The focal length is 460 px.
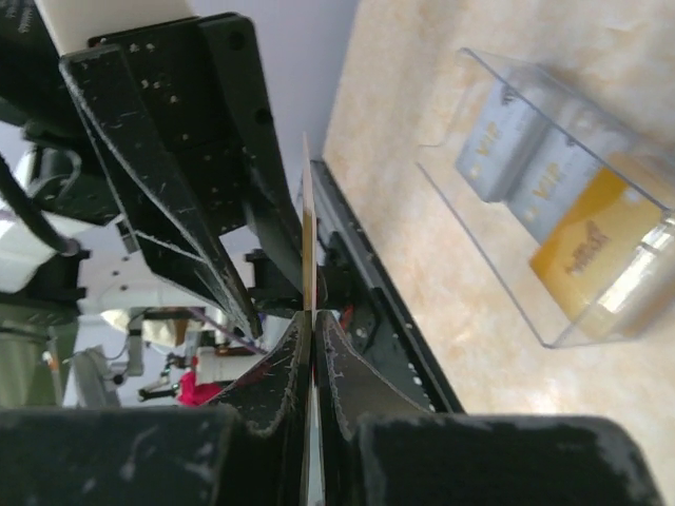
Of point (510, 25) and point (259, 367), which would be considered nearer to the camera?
point (259, 367)

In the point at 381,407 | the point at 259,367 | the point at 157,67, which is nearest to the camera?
the point at 381,407

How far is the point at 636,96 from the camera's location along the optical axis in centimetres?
26.9

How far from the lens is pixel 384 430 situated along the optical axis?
0.033 metres

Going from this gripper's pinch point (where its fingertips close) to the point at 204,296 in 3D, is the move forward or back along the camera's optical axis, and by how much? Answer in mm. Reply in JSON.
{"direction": "forward", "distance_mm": 48}

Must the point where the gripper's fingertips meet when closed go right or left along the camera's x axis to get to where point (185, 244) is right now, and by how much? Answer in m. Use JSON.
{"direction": "left", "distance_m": 0.058}

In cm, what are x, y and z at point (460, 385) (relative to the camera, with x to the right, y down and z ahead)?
(11.2, 12.1, 41.9)

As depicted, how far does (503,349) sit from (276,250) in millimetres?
243

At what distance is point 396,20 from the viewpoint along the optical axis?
21.62 inches

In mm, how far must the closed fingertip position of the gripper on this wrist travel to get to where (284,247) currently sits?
53

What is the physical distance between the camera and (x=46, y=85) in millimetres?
230

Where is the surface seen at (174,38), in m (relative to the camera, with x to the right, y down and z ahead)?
(-0.067, -0.088, 0.185)

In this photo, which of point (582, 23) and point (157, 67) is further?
point (582, 23)

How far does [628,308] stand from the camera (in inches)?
10.21

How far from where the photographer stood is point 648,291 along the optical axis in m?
0.254

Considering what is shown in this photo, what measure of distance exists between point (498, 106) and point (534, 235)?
9.8 centimetres

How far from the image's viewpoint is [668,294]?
24.8cm

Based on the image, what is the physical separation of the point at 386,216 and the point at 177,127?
0.394 m

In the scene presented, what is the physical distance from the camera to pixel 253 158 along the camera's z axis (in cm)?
19.1

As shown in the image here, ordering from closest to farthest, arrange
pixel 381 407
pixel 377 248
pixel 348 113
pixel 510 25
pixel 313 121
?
pixel 381 407
pixel 510 25
pixel 377 248
pixel 348 113
pixel 313 121

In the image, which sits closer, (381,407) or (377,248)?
(381,407)

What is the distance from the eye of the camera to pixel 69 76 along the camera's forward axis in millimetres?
162

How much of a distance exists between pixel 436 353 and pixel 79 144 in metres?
0.356

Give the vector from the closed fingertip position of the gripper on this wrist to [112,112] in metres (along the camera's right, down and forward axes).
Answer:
(-0.078, -0.075, 0.021)

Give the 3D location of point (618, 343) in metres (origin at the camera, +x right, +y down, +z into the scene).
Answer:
(0.168, 0.054, 0.273)

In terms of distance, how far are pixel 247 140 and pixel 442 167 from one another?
0.985 feet

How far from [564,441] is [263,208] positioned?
0.576 feet
